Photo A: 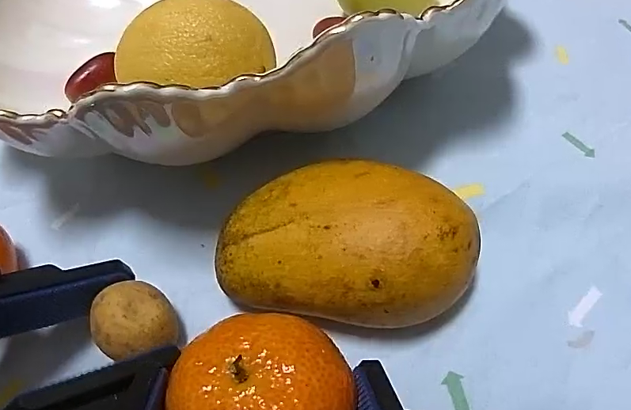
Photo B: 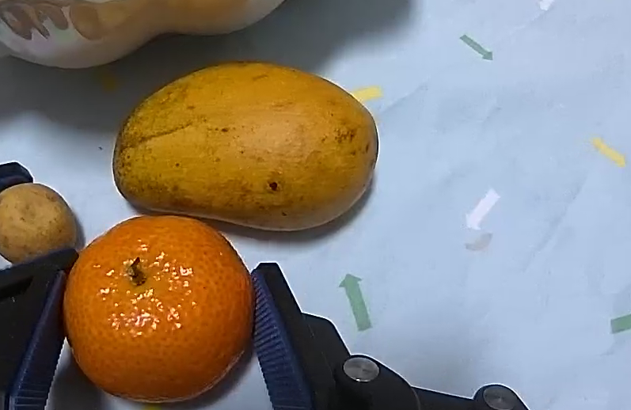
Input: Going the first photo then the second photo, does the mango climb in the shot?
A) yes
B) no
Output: A) yes
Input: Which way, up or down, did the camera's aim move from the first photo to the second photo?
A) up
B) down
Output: B) down
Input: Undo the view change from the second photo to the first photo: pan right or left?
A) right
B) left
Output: A) right
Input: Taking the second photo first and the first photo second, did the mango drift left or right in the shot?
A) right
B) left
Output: A) right
